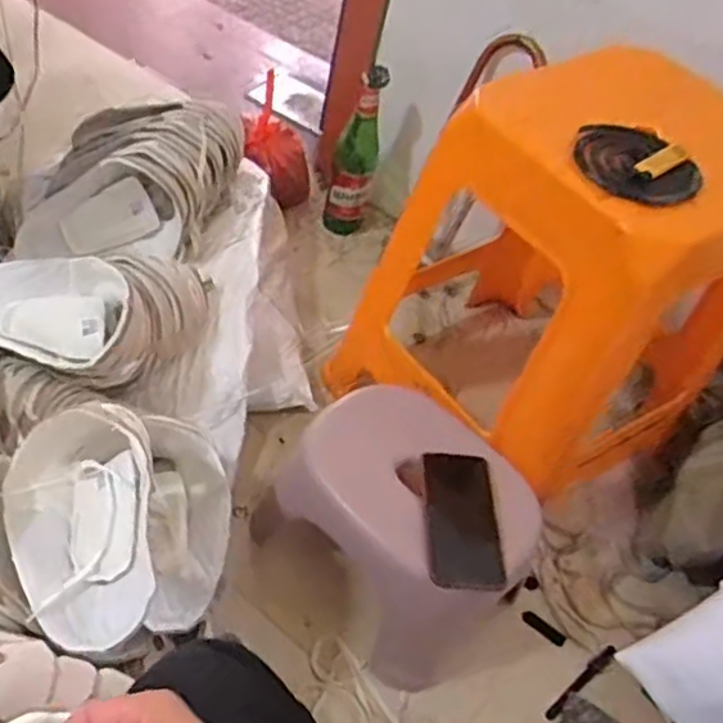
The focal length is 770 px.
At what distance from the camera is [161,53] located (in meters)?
1.99

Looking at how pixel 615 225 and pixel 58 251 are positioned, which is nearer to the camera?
pixel 615 225

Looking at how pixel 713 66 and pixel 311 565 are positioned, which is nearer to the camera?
pixel 311 565

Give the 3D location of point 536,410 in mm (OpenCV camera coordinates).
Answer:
(188, 59, 925)

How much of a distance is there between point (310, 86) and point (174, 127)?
69.0 centimetres

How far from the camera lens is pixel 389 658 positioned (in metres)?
0.95

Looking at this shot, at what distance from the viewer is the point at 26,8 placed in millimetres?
1294

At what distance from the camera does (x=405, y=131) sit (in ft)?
4.74

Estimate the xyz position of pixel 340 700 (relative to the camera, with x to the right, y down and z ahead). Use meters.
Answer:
(-0.027, 0.398, 0.888)

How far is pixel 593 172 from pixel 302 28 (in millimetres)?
1476

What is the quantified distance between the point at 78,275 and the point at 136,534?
436 mm

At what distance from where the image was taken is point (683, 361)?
1170 millimetres

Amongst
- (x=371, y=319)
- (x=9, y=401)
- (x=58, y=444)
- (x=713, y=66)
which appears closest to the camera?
(x=58, y=444)

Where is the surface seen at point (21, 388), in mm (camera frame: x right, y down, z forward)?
(-419, 32, 890)

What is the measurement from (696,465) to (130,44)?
5.492 ft

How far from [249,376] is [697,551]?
0.62 m

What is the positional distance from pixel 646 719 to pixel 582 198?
0.61 metres

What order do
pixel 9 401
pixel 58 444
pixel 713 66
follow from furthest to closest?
pixel 713 66, pixel 9 401, pixel 58 444

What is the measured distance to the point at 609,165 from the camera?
2.673ft

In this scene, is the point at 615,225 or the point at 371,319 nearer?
the point at 615,225

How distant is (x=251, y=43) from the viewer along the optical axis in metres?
2.00

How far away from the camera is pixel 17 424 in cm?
87.8

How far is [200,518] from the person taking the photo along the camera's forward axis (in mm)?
811
